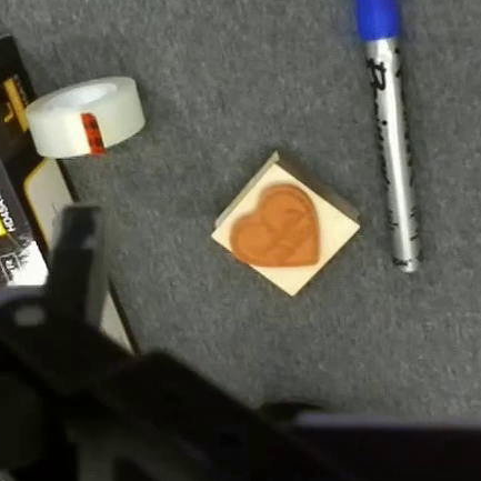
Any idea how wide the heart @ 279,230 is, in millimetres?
About 41mm across.
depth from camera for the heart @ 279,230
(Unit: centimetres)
I'd estimate 39.7cm.
